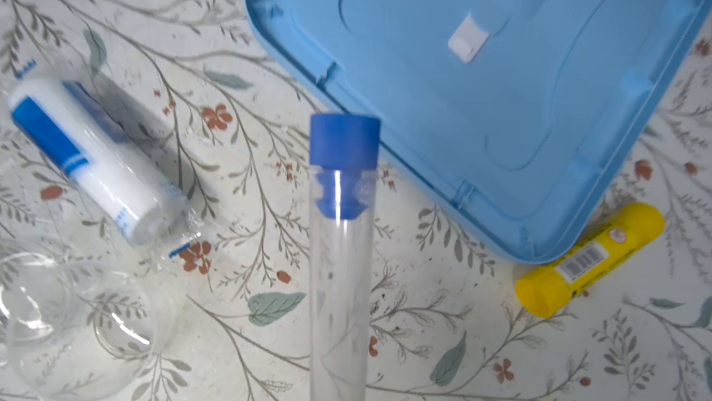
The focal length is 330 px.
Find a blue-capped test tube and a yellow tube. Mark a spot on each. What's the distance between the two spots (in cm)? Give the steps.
Blue-capped test tube: at (342, 136), depth ≈ 6.4 cm
Yellow tube: at (560, 280), depth ≈ 18.7 cm
Difference across the image ≈ 13.3 cm
Depth difference = 18.7 − 6.4 = 12.3 cm
Straight-line distance = √(difference across the image² + depth difference²) = √(13.3² + 12.3²) = 18.1 cm
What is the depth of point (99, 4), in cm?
18.5
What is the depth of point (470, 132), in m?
0.207
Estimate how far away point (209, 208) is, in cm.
18.5
